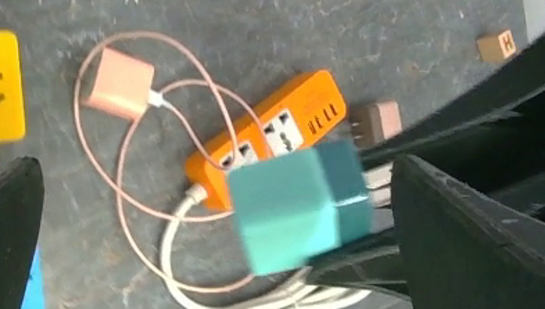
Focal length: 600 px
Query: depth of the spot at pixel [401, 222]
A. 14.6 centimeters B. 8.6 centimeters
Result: A.
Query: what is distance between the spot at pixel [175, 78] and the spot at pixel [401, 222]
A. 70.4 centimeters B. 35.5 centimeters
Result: B.
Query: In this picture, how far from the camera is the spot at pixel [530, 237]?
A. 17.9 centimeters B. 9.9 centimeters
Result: B.
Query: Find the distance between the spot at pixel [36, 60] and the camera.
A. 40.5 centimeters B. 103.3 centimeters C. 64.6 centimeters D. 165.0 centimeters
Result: A.
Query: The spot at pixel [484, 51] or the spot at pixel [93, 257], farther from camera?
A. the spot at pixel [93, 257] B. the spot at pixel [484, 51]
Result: B.
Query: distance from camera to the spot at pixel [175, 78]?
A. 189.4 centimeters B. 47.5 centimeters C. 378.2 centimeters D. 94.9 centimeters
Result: B.
